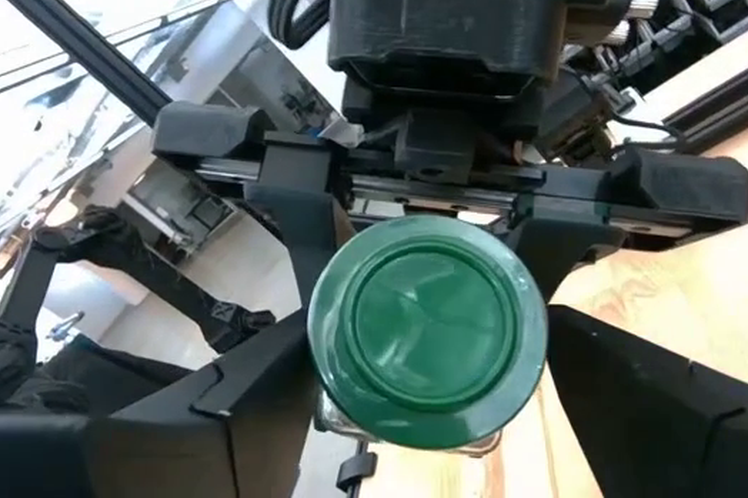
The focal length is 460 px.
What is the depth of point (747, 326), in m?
0.338
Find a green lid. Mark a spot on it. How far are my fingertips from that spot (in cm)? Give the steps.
Where the fingertips would meet: pixel (432, 322), depth ≈ 10.9 cm
Green lid: pixel (426, 331), depth ≈ 8.0 cm
Ahead = object depth - fingertip depth = 8.0 - 10.9 = -2.9 cm
Right of the fingertips ≈ -0.4 cm
Down from the fingertips ≈ -0.3 cm
Total distance = √(ahead² + right² + down²) = √((-2.9)² + (-0.4)² + (-0.3)²) = 2.9 cm
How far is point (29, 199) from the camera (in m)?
4.059
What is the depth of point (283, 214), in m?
0.142
